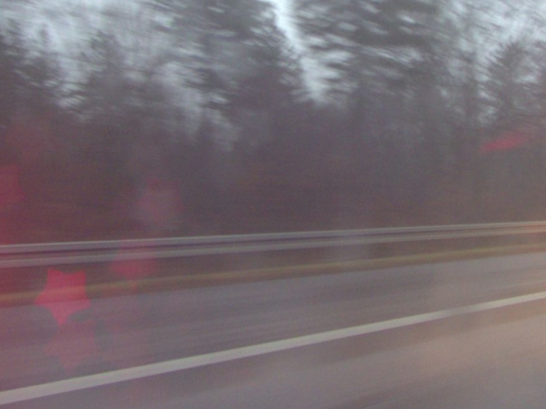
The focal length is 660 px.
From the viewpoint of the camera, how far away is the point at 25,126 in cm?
1678

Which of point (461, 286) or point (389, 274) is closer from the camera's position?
point (461, 286)

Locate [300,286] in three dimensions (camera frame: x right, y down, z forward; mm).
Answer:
(437, 1236, 10404)

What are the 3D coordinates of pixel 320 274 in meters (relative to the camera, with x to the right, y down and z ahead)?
(0.86, 1.22, 12.05)

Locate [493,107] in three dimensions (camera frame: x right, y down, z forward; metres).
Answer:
(15.84, -6.68, 47.08)

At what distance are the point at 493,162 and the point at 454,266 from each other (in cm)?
3635

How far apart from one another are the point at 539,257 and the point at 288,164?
955 cm

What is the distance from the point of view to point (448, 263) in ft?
46.2

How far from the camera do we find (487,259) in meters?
14.6

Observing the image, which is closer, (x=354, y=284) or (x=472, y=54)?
(x=354, y=284)

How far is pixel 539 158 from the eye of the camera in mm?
60553

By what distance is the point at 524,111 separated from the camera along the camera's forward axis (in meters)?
45.8

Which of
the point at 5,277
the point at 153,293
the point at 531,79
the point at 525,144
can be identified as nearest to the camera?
the point at 153,293

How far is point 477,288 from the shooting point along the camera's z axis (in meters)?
10.4

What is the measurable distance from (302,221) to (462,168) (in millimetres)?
26622

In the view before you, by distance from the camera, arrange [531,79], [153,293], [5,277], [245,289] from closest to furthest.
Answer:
[153,293], [245,289], [5,277], [531,79]

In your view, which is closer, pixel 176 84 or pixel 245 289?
pixel 245 289

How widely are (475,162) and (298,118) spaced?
27.4 metres

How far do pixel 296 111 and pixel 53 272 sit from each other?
9604mm

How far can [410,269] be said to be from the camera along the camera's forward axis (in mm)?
12714

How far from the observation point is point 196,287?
10465 millimetres

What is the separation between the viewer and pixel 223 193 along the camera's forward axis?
59.6 feet

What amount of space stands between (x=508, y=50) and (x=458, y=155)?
8.51 metres
